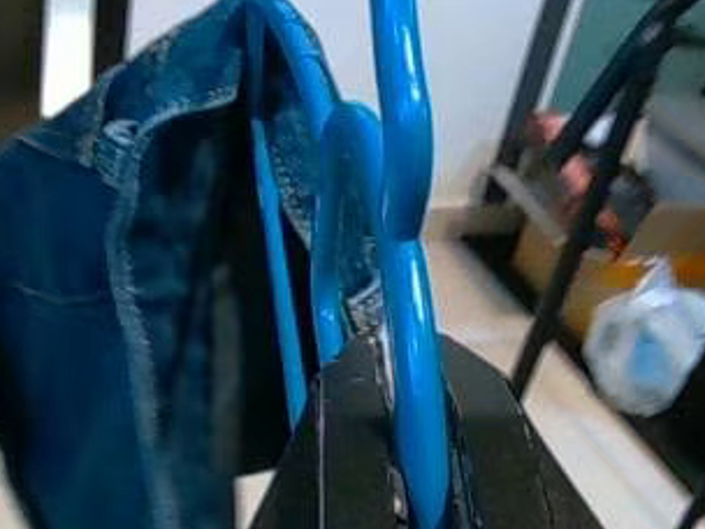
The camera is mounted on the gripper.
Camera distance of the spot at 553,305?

828 millimeters

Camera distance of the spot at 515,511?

75 millimeters

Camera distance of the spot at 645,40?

654 millimeters

